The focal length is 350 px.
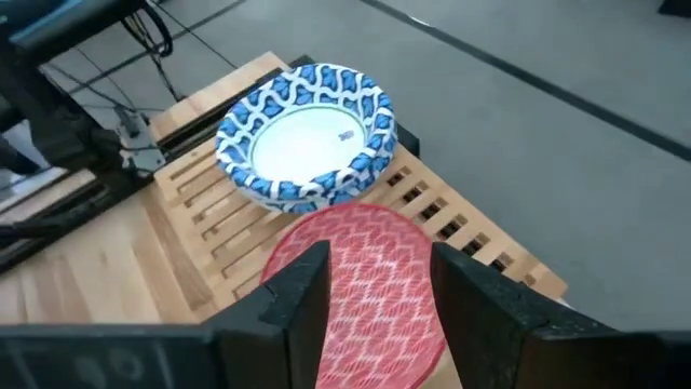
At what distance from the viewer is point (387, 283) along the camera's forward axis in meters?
0.247

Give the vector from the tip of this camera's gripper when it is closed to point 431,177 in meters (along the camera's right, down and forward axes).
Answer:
(0.073, -0.037, 0.261)

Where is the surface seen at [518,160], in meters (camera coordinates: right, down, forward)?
(0.695, -0.147, 1.458)

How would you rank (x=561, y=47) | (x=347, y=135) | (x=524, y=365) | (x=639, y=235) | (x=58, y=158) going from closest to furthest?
(x=524, y=365)
(x=347, y=135)
(x=58, y=158)
(x=639, y=235)
(x=561, y=47)

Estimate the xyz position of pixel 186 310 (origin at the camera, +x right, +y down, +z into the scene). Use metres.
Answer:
(-0.250, 0.173, 0.526)

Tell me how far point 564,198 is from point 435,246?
1.458 metres

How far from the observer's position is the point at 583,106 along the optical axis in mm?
1582

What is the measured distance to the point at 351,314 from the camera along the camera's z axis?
247 millimetres

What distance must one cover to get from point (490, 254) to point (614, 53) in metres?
2.014

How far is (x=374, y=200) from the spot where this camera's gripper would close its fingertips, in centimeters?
25.7

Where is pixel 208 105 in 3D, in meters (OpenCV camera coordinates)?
(-0.314, -0.198, 0.768)

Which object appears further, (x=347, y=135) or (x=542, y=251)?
(x=542, y=251)

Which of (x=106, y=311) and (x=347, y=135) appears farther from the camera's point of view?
(x=106, y=311)

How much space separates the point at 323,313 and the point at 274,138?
1.092ft

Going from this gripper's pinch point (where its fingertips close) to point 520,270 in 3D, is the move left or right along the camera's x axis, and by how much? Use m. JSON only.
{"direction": "right", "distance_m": 0.138}

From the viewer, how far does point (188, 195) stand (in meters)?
0.419

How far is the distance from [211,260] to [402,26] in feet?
6.938

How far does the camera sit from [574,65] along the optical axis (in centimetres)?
173.6

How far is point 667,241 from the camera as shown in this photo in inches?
46.56

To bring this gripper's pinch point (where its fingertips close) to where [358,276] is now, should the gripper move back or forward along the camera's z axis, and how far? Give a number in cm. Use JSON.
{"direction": "forward", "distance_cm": 14.4}

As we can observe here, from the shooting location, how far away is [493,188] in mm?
1399

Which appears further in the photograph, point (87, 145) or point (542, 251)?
point (542, 251)

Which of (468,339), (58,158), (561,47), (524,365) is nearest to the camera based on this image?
(524,365)

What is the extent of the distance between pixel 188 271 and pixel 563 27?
2.234 m

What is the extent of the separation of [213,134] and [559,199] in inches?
49.12

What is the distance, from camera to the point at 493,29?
1986mm

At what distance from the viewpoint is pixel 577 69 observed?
1.715 m
